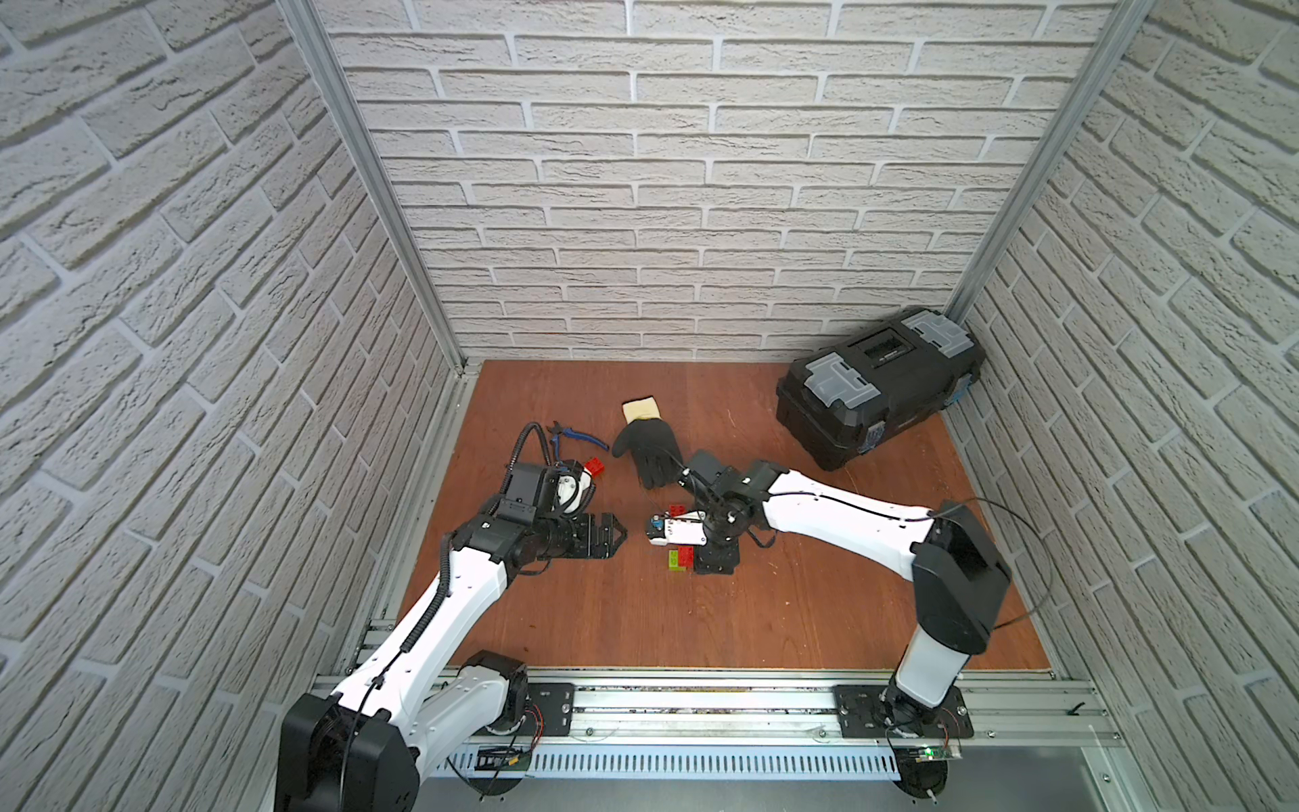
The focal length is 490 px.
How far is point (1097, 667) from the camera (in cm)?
77.3
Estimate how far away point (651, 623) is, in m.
0.84
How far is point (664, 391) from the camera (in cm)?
119.4
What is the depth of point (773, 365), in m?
1.23
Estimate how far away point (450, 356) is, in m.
1.23
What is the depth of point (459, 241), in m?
1.01
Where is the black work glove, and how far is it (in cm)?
(649, 440), 107.9 cm
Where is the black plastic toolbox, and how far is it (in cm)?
(842, 399), 92.5 cm
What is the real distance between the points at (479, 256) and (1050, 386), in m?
1.13
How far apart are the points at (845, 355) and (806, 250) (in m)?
0.24
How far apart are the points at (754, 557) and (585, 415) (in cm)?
48.7
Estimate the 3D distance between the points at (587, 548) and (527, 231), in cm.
66.3
